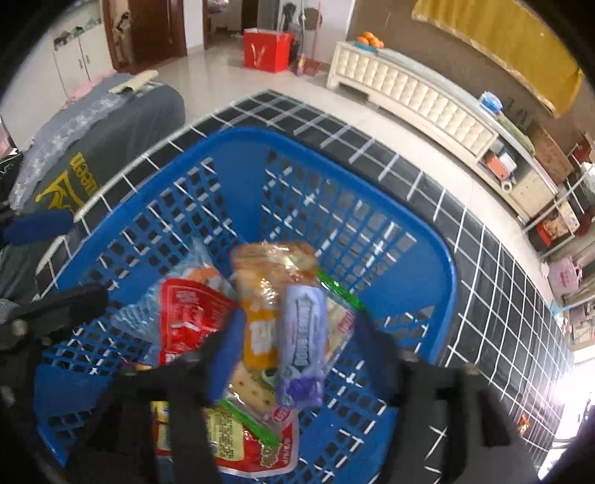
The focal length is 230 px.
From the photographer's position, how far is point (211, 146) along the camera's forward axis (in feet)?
0.410

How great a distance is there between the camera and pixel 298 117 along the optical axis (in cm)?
35.5

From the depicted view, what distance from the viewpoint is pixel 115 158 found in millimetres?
400

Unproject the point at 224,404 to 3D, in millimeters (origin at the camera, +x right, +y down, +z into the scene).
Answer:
(-53, 108, 130)

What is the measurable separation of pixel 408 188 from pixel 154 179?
1.069 feet

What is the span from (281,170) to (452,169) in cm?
138.1

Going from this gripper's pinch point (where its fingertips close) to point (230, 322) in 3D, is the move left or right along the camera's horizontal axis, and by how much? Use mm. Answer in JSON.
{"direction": "left", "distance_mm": 32}

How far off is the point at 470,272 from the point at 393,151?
0.777ft

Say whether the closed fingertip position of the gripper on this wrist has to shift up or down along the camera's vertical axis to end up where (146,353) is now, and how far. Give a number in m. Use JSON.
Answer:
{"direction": "down", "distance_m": 0.053}

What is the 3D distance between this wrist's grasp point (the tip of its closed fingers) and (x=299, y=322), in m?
0.010

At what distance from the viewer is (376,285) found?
0.166 metres

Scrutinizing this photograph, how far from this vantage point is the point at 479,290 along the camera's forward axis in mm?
247

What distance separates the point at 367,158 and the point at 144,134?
0.546 metres

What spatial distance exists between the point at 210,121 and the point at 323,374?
0.404 metres

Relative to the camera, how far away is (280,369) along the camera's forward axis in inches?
5.06

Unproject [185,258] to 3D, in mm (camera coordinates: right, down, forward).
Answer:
(-83, 4, 153)

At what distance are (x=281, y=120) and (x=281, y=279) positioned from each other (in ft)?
1.009

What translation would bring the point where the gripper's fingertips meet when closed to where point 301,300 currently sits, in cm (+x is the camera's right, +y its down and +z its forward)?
(0.1, -0.7, 1.4)

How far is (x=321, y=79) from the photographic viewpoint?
137.8cm

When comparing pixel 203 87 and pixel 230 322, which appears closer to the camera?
pixel 230 322

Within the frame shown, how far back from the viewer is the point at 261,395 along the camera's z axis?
0.430 ft

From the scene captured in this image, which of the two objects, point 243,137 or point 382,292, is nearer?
point 243,137

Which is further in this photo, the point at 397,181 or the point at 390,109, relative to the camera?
the point at 390,109

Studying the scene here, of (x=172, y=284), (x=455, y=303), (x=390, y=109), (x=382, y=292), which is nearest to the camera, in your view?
(x=455, y=303)

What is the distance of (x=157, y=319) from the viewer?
0.437 feet

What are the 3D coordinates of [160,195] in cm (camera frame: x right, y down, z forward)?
(-8.0, -3.4, 11.2)

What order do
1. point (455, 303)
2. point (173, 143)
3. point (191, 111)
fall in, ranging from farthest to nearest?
point (191, 111) → point (173, 143) → point (455, 303)
